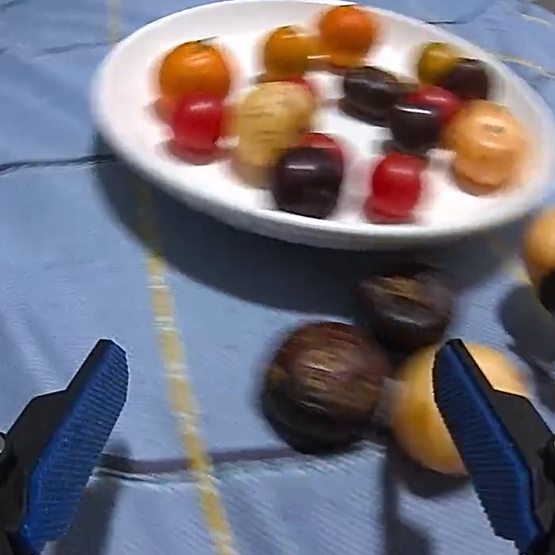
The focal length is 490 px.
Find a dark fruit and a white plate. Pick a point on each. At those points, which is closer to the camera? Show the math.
Dark fruit: pixel (305, 174), depth: about 17.3 cm
White plate: pixel (124, 87), depth: about 24.6 cm
Comparison: 17.3 < 24.6
Closer to the camera: dark fruit
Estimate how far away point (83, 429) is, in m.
0.086
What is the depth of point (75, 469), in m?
0.080
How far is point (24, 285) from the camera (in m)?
0.180
